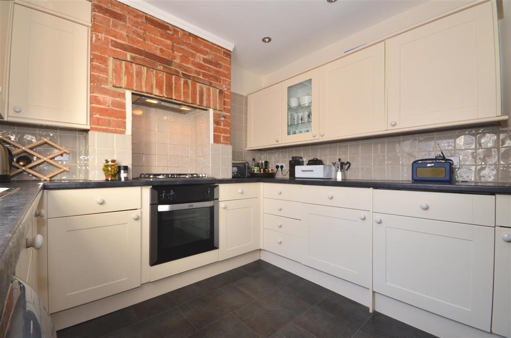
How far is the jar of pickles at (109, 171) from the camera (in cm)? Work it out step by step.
Edges: (110, 159), (110, 180)
Real span ≈ 15.3 cm
Span in pixels = 180 − 159 = 21 px
Focal length ≈ 210 px
Depth = focal length × real span ÷ span in pixels = 210 × 15.3 ÷ 21 = 153.0 cm
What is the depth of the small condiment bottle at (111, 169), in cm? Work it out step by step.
Edges: (110, 159), (110, 180)
Real span ≈ 15.3 cm
Span in pixels = 180 − 159 = 21 px
Depth = focal length × real span ÷ span in pixels = 210 × 15.3 ÷ 21 = 153.0 cm
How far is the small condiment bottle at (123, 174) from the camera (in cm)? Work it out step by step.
Edges: (123, 165), (123, 181)
Real span ≈ 11.8 cm
Span in pixels = 181 − 165 = 16 px
Depth = focal length × real span ÷ span in pixels = 210 × 11.8 ÷ 16 = 154.9 cm
